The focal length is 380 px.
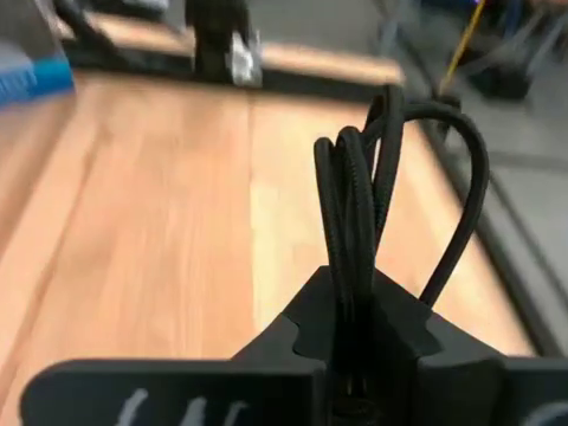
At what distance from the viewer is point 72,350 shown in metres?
0.317

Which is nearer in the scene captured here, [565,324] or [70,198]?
[70,198]

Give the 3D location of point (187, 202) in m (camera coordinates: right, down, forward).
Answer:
(-0.110, -0.012, 0.445)

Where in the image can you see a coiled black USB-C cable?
[378,201]

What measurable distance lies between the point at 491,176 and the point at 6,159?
213.4cm

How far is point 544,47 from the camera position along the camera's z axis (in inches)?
104.15

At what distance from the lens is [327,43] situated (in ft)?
8.880

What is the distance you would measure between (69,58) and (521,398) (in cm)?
67.2

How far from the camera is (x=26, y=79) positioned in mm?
495

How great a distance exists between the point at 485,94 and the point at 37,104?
2.861 m

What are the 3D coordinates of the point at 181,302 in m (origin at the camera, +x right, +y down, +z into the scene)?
(-0.095, 0.084, 0.362)

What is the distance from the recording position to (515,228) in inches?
69.28

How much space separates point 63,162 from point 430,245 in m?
0.450

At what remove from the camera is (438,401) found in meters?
0.048

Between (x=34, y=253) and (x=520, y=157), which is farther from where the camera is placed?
(x=520, y=157)

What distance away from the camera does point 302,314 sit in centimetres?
7.3

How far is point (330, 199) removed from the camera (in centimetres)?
9.6

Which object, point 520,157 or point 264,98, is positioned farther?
point 520,157
